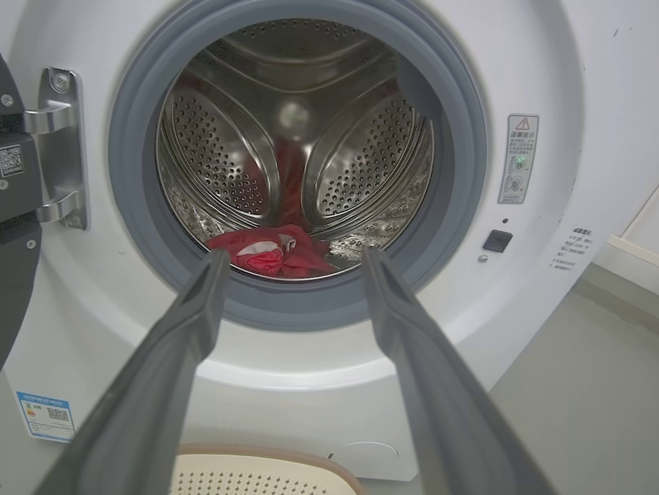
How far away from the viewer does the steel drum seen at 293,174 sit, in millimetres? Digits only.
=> 691
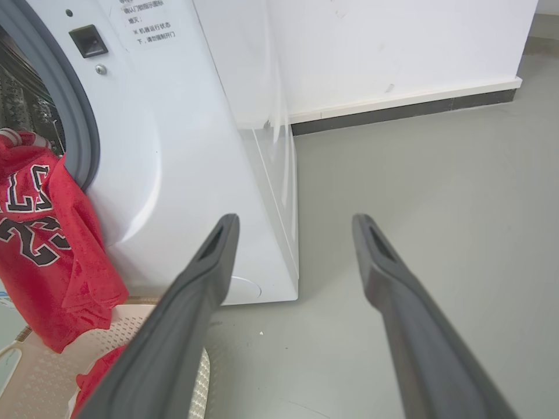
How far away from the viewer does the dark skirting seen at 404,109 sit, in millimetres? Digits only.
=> 863
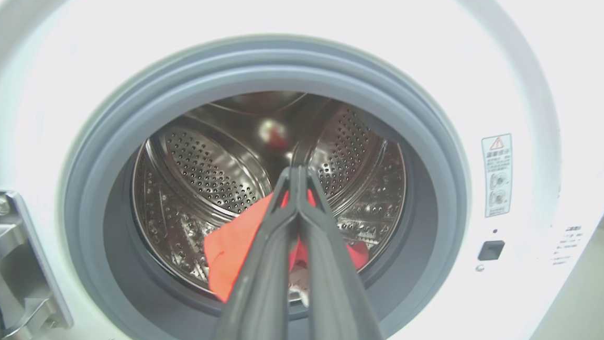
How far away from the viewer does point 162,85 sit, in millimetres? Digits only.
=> 162
